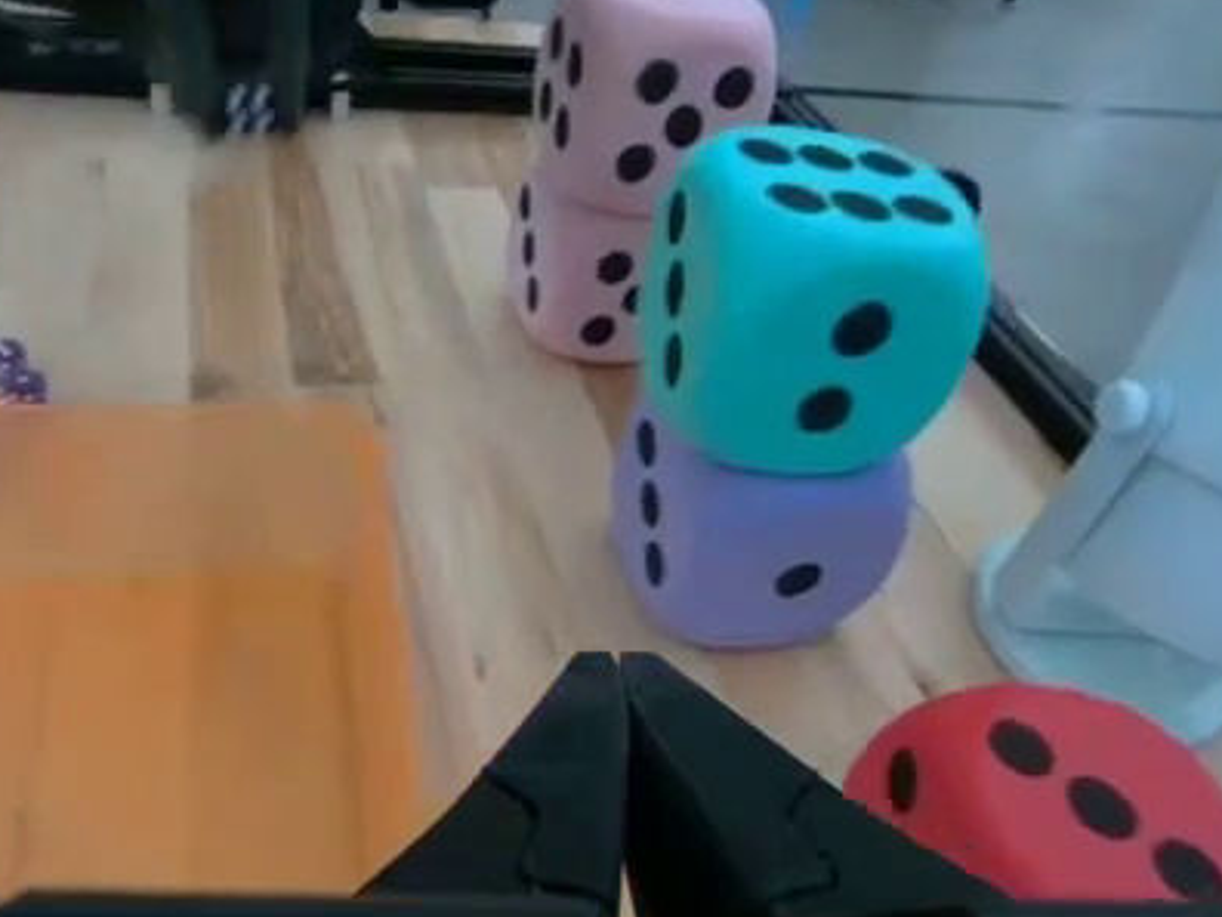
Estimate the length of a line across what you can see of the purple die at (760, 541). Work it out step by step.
Actual size ≈ 10.2 cm
Endpoints: (611, 512), (893, 567)
Size in the image = sqrt((893 - 611)^2 + (567 - 512)^2) = 287 px
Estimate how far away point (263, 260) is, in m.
0.51
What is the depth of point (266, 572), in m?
0.36
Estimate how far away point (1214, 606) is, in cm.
31.1
